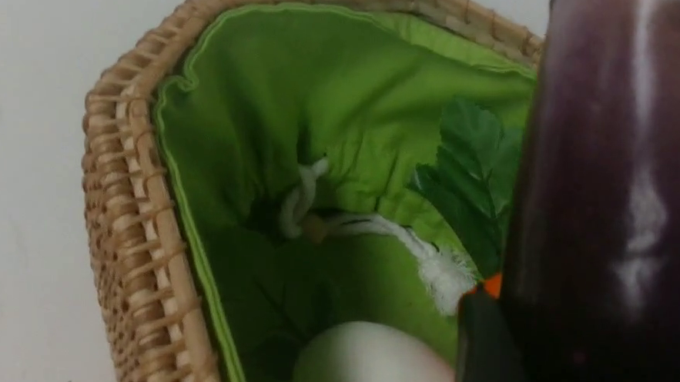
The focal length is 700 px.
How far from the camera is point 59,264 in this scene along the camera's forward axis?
304 mm

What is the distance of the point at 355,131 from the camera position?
29.7 centimetres

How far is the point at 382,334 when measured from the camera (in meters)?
0.257

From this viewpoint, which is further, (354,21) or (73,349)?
(73,349)

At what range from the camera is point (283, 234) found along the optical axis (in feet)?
0.997

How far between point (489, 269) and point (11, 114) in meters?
0.233

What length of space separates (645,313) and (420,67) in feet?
0.604

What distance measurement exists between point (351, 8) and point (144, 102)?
86 mm

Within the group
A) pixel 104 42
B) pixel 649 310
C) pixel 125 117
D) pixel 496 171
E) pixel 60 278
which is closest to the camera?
pixel 649 310

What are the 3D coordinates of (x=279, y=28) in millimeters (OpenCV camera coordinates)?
(-21, -57, 245)

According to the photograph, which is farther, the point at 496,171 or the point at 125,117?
the point at 496,171

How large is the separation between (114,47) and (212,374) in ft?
0.808

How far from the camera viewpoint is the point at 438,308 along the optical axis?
30.7cm

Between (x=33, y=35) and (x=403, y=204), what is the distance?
0.210 meters

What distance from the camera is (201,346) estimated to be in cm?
17.4

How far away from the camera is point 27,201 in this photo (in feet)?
1.034

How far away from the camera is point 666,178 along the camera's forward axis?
3.80 inches

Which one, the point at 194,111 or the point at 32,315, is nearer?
the point at 194,111

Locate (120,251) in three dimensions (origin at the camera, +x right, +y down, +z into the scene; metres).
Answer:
(-0.059, 0.016, 0.188)

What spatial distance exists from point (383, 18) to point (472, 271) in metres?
0.115

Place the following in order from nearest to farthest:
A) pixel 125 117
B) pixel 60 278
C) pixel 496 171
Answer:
pixel 125 117 < pixel 496 171 < pixel 60 278

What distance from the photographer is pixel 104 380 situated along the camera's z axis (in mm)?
285

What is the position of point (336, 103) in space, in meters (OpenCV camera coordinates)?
(-0.002, -0.036, 0.283)
